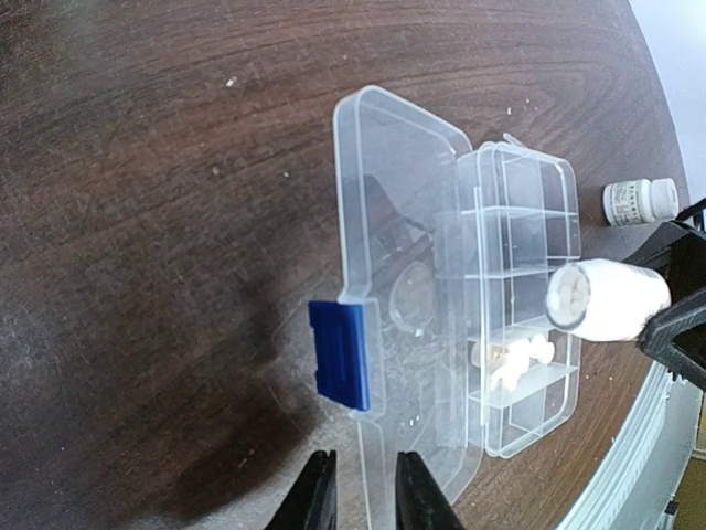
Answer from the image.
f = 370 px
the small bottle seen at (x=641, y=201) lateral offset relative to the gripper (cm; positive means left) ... -17.5
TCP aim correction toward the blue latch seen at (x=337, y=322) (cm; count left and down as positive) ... (+0.7, -4.4)
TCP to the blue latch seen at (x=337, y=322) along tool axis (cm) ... 0.7
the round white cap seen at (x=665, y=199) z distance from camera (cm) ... 17.7
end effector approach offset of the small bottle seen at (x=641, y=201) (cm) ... 13.0
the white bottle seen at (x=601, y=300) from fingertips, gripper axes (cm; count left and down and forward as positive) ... (-8.2, -3.3, +3.6)
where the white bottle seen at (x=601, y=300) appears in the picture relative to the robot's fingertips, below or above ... above
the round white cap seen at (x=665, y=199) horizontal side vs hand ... right
